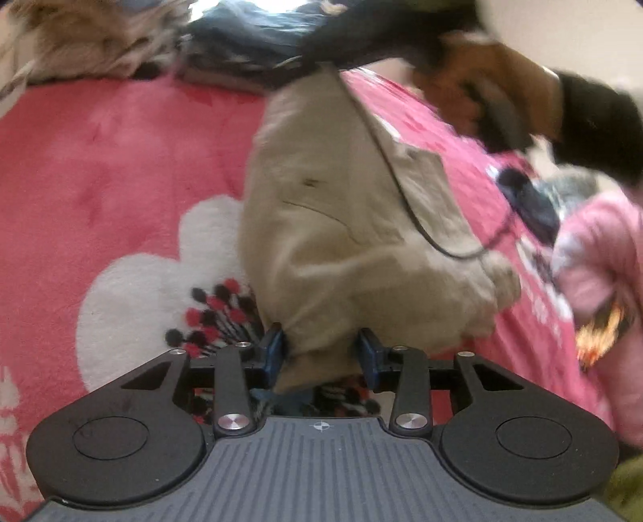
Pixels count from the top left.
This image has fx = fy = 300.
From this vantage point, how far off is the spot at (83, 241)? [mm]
140 mm
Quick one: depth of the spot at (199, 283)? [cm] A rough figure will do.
17 cm
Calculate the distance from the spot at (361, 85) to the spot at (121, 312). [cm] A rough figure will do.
72 cm
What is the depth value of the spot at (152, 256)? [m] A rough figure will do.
0.16 m
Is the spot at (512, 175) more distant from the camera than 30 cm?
Yes
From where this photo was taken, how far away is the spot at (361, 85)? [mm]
643 mm
